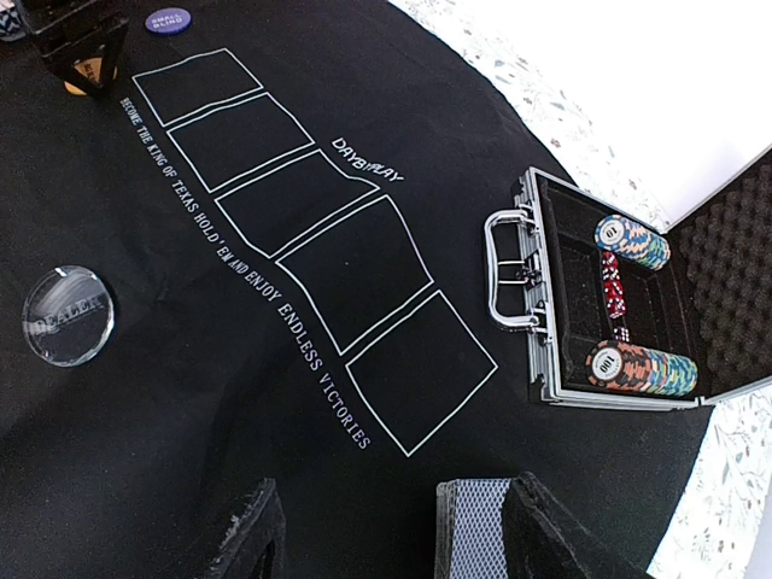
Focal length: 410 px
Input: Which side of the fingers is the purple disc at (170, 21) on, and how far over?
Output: Left 21.5 cm.
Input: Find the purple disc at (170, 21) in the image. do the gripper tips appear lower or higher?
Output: Lower.
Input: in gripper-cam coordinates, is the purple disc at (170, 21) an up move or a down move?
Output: Up.
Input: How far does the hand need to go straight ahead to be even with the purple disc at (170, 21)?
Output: 32.8 cm.
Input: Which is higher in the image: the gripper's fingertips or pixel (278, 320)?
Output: Pixel (278, 320).
